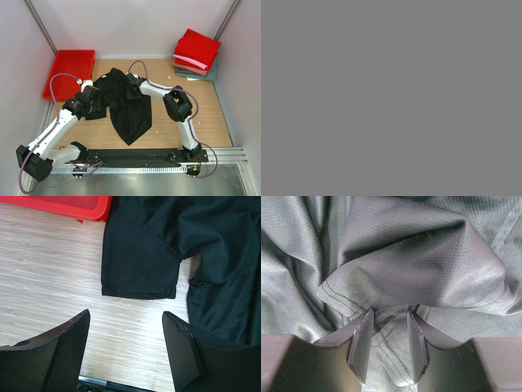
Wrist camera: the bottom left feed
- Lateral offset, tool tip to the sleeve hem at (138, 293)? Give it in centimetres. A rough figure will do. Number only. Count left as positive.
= -2
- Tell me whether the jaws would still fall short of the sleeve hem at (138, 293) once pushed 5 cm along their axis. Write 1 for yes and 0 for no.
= 1
